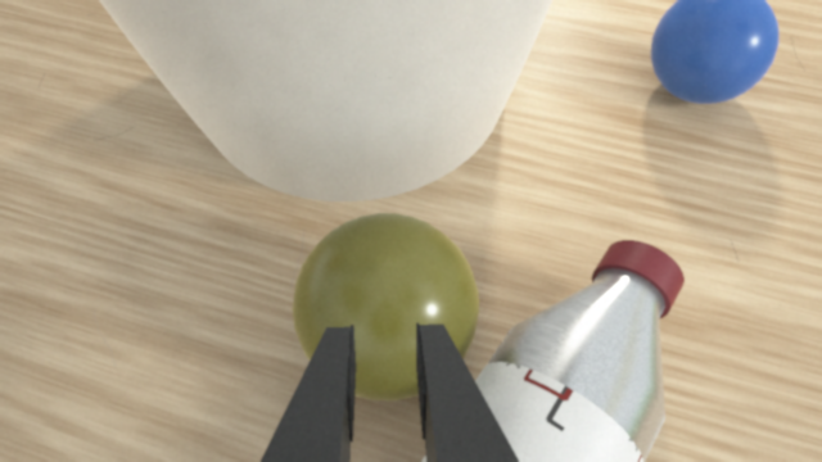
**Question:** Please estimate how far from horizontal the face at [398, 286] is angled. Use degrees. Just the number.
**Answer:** 21

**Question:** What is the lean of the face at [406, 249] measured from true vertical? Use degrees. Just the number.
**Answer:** 74

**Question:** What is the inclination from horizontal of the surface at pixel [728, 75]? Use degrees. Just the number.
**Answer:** 78

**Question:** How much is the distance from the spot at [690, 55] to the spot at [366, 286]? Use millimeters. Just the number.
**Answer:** 198

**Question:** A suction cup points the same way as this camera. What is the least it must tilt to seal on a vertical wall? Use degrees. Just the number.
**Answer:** 57

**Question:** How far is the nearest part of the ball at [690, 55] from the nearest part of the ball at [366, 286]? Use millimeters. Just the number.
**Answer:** 152

